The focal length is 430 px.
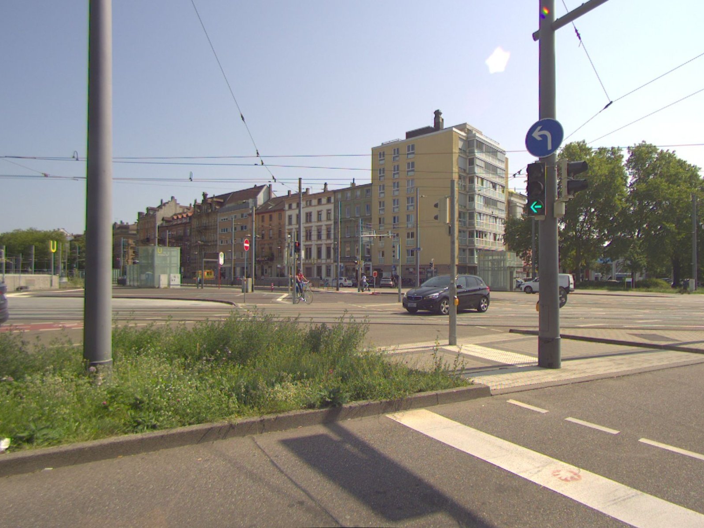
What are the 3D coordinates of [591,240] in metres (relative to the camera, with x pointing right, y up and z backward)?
(34.81, 3.35, -62.86)

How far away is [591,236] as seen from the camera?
6258 cm

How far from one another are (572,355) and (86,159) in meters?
8.01

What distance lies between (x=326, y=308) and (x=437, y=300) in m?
4.47

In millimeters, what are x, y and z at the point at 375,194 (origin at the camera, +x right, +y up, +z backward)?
(4084, 11441, -73913)

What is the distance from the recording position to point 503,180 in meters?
79.0

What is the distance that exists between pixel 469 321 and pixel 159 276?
38.9 metres

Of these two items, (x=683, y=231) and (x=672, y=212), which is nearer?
(x=683, y=231)

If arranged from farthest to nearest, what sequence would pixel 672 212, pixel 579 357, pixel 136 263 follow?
pixel 672 212, pixel 136 263, pixel 579 357

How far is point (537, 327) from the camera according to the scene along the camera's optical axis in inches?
276

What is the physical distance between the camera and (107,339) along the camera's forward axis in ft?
20.4

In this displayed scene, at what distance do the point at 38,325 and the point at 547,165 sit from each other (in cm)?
1248

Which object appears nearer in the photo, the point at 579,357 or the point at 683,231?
the point at 579,357

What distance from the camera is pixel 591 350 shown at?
8.14 metres

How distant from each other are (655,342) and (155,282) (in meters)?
44.3

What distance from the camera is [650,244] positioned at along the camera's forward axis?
57.8 metres

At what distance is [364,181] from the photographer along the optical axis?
74901mm

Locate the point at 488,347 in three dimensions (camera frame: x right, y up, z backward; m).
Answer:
(2.68, -1.59, -8.50)

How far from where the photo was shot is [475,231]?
67.6 meters

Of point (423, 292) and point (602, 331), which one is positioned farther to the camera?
point (423, 292)

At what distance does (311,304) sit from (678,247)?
2728 inches

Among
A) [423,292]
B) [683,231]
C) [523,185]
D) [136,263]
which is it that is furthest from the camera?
[683,231]

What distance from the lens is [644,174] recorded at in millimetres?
59288
